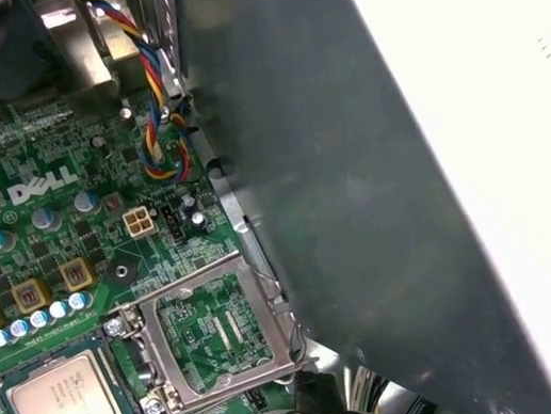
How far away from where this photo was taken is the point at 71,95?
0.523 feet

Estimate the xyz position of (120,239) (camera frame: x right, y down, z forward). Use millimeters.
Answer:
(-65, 14, 179)

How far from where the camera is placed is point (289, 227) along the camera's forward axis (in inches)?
5.25

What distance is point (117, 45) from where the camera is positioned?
0.165 m

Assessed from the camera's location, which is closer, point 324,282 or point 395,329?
point 395,329

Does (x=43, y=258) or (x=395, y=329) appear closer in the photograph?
(x=395, y=329)

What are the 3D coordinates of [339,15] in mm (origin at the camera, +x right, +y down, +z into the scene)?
(9, -26, 58)

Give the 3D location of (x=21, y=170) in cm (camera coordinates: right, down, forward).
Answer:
(-10.5, -1.5, 17.7)

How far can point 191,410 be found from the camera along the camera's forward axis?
0.172 metres

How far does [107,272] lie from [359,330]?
113 mm

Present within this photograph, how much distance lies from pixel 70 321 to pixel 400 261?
0.481ft

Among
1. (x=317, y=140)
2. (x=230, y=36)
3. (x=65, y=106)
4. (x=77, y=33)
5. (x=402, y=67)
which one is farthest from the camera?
(x=65, y=106)

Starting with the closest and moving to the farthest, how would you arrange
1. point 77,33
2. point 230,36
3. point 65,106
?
point 230,36, point 77,33, point 65,106

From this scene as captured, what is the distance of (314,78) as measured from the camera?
7.3 cm

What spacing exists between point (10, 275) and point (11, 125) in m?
0.063

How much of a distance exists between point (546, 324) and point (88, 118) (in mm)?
184

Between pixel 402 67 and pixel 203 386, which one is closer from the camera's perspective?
pixel 402 67

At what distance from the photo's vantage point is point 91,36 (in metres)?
0.162

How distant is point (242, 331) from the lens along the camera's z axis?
0.182 meters

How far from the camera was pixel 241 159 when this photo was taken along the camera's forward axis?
0.504ft

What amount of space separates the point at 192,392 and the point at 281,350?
41 millimetres

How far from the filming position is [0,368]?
163 mm

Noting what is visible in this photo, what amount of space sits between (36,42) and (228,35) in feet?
0.180
